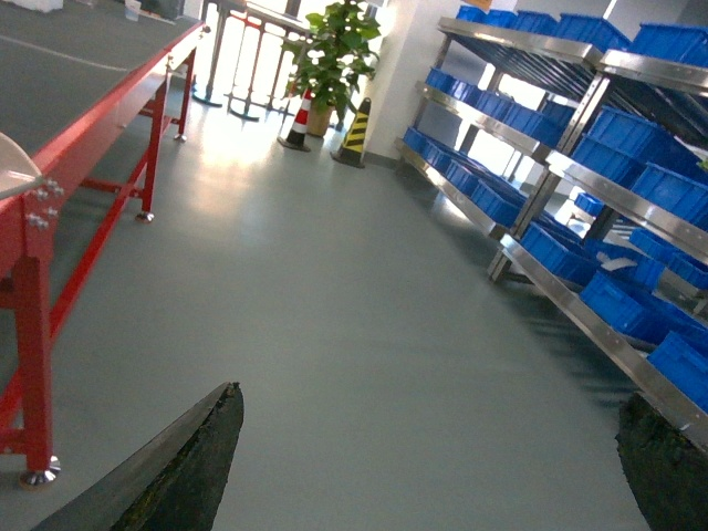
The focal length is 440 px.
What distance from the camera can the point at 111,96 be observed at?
1.050 meters

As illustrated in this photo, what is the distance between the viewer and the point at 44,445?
97.5 centimetres

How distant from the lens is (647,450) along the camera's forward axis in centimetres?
8.3

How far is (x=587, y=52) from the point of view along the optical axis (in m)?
2.416

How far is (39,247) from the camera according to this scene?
0.675m

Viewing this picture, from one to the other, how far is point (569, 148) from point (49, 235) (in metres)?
2.662

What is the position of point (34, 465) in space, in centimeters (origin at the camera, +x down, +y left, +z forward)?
(43.9, 75.7, 100.5)

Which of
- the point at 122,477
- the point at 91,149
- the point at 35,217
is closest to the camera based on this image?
the point at 122,477

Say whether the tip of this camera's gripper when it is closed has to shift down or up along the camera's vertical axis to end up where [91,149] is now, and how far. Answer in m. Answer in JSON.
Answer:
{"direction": "up", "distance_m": 0.275}

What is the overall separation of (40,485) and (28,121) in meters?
0.824

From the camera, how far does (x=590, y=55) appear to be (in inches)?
95.74

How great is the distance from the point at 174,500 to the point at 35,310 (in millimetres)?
897

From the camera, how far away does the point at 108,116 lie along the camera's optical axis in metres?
0.984

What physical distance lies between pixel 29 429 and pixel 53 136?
62.1cm

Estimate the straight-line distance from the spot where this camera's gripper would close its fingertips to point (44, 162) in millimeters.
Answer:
806

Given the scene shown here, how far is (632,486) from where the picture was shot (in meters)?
0.088

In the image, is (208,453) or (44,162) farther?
(44,162)

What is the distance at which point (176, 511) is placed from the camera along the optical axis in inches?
2.93

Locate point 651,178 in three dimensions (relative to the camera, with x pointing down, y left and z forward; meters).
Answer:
(-0.441, -1.314, 2.008)

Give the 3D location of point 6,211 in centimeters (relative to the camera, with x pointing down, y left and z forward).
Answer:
(-8.3, 47.3, 57.7)

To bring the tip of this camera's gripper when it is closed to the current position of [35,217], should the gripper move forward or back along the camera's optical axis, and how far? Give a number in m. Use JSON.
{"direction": "forward", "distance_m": 0.548}

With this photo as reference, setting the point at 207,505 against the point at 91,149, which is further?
the point at 91,149

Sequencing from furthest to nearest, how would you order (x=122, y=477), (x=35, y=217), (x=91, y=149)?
(x=91, y=149) → (x=35, y=217) → (x=122, y=477)

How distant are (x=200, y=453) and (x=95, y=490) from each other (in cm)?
1.8

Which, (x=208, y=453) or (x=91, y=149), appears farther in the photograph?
(x=91, y=149)

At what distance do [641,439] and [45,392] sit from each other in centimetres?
109.6

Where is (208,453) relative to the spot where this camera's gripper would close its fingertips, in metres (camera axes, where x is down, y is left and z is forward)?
(0.011, 0.039, -0.018)
